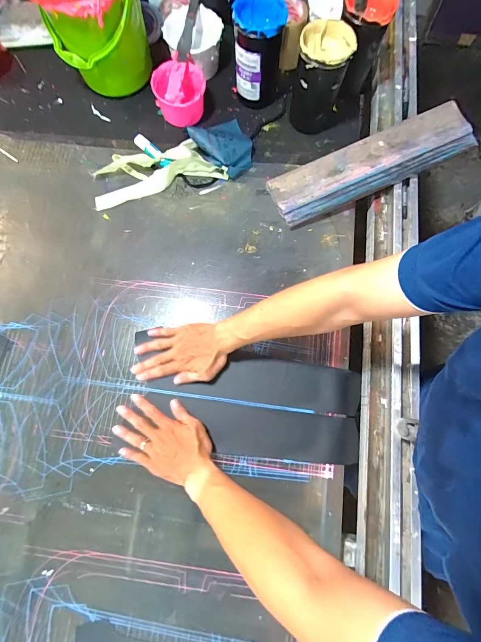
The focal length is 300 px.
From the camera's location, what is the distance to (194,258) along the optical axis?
63.8cm

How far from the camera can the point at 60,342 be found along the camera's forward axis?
0.601m

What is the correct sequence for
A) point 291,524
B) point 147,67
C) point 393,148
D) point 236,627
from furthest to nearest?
point 147,67 > point 393,148 > point 236,627 > point 291,524

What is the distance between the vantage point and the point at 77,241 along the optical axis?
664 mm

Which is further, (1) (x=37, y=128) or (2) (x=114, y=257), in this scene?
(1) (x=37, y=128)

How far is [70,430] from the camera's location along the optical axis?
570 mm

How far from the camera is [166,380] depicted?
0.581 metres

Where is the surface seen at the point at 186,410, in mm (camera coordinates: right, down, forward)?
(-101, 168, 565)

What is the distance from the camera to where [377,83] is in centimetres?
73.0

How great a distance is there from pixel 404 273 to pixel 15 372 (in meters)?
0.687

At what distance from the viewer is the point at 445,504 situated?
0.330 m

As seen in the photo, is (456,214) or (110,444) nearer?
(110,444)

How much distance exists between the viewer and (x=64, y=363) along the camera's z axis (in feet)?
1.947

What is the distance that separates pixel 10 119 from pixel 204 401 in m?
0.827

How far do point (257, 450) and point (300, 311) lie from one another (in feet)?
0.958

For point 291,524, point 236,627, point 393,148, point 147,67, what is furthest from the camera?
point 147,67

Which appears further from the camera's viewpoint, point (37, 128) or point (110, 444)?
point (37, 128)

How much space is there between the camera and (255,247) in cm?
64.4

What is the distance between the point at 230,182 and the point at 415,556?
78.9 cm

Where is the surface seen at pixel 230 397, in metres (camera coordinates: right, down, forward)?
(-0.020, 0.148, 0.578)

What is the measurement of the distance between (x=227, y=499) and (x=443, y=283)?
1.236ft

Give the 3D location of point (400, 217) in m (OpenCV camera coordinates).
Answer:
(0.340, -0.221, 0.638)

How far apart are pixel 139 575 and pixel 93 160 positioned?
844 mm
